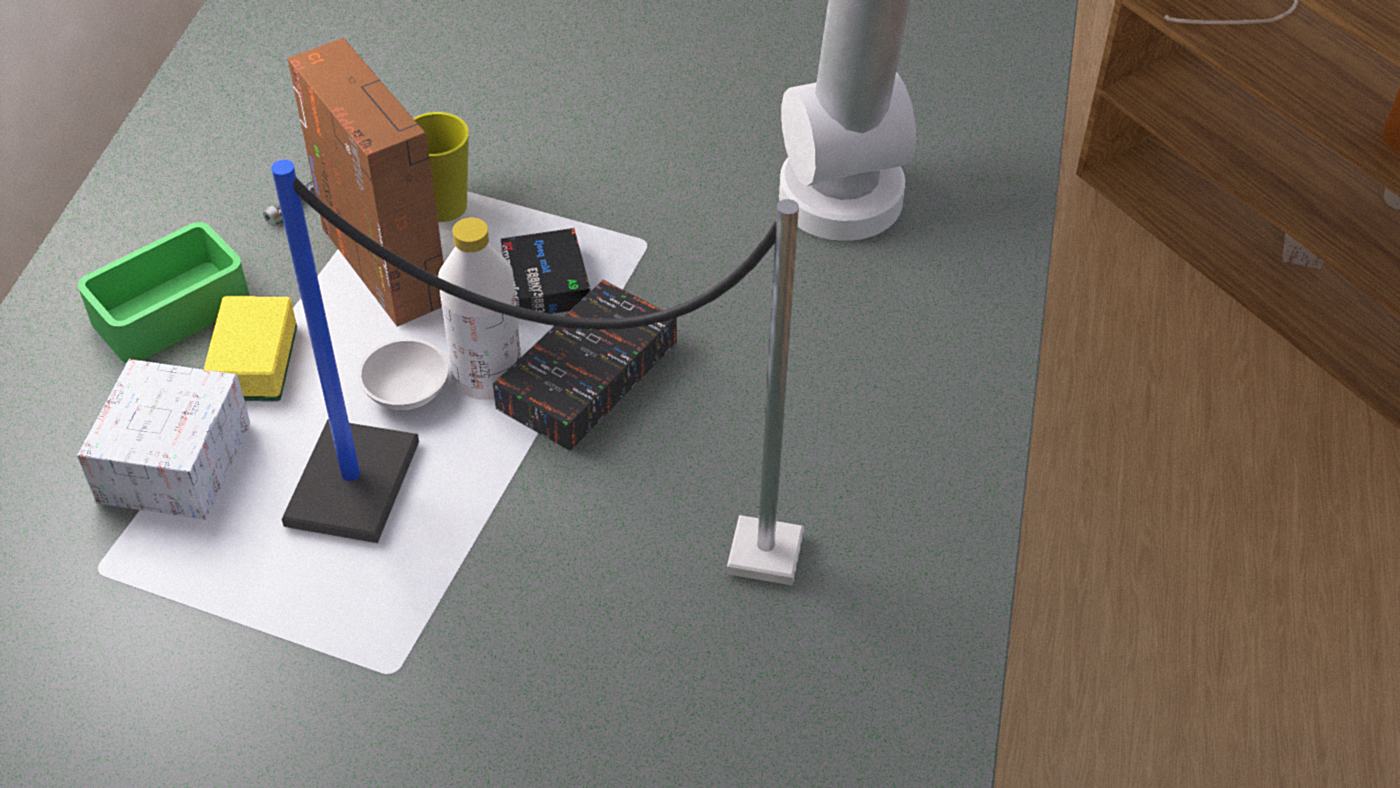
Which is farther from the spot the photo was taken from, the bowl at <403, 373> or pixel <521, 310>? the bowl at <403, 373>
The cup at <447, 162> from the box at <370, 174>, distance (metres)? 0.19 metres
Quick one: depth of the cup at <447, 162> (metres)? 1.69 metres
